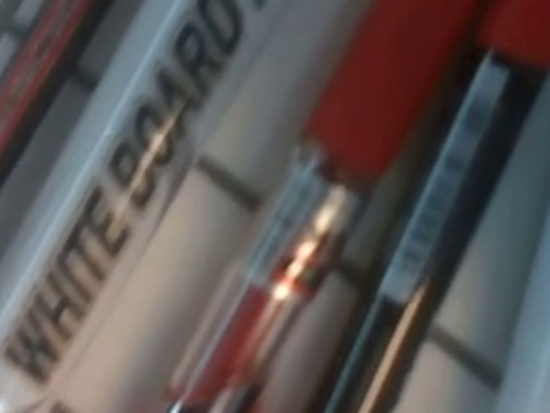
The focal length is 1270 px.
For this image, determine the depth of point (3, 277).
16.1 cm
What's the range from the camera to point (232, 203)?
16.7 cm
How far off is point (13, 91) from whoever took this picture?
16.4 cm
Depth of point (1, 241) from the viewer?
17.4 cm
I'd like the distance from the camera to point (146, 312).
17.2 cm
Distance from point (1, 241) to point (169, 378)?
3.0 cm
